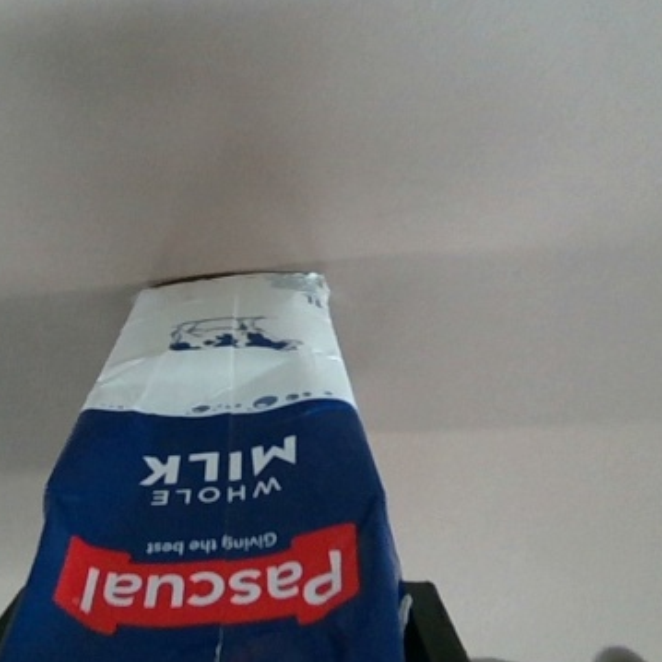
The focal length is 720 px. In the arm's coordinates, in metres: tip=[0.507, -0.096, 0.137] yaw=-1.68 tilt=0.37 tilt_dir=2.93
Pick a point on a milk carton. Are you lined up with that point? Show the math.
Milk carton: pixel (216, 585)
Going straight down, the gripper lands at: (258, 329)
Error right in the picture: about 0.002 m
Error up in the picture: about 0.037 m (as if seen from straight overhead; perspective puts the point's pixel below the landing spot)
Picture right, in the arm's axes = (cos(yaw), sin(yaw)) = (cos(-1.68), sin(-1.68)) = (-0.109, -0.994)
Picture up, in the arm's axes = (-sin(yaw), cos(yaw)) = (0.994, -0.109)
Move = error right * picture right + error up * picture up = 0.002 * (-0.109, -0.994) + 0.037 * (0.994, -0.109) = (0.037, -0.006) m
New position = tip + move = (0.507, -0.096) + (0.037, -0.006) = (0.544, -0.102) m
Distance to move = sqrt(0.037^2 + (-0.006)^2) = 0.037 m
Lined up (within 0.02 m)? 0.037 >= 0.02, so no
